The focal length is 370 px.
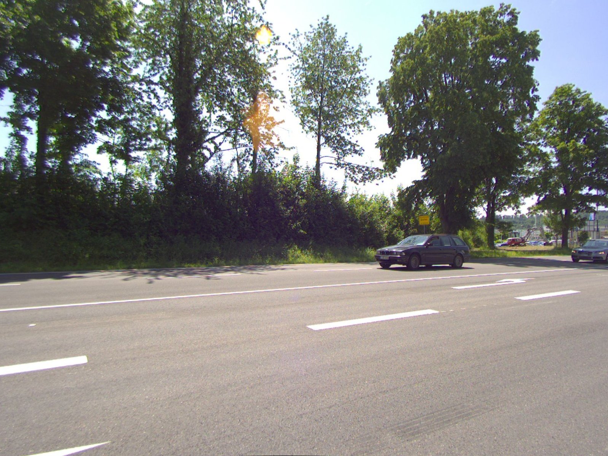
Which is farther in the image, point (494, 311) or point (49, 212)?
point (49, 212)

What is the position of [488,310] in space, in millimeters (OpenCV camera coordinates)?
(3518, 1510, 7275)

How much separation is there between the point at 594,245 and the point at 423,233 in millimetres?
14100

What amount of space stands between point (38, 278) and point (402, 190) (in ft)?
84.0

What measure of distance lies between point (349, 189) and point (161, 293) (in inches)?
852

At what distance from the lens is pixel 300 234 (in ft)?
80.9

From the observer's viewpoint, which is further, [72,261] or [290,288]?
[72,261]

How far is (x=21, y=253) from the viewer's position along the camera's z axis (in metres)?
14.6

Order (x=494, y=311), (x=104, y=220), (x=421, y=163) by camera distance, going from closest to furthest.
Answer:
(x=494, y=311) → (x=104, y=220) → (x=421, y=163)

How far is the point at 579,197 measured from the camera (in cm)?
4400

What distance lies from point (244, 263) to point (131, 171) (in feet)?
30.5

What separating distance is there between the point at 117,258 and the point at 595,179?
4834 centimetres

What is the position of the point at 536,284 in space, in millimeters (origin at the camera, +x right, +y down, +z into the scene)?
(6737, 1565, 11135)

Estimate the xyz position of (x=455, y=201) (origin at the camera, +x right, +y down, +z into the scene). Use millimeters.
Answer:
(11523, -1972, 29157)

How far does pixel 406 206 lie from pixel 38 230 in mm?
23940

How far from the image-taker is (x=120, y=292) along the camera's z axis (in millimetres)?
7958

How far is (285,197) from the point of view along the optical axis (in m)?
25.0

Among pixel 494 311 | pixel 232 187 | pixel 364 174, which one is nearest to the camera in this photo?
pixel 494 311

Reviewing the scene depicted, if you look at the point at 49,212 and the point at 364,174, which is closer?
the point at 49,212

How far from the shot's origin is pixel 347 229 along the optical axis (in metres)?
28.1

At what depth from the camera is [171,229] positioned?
19.8 meters

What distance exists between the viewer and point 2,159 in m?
17.3

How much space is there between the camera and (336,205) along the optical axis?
26220mm
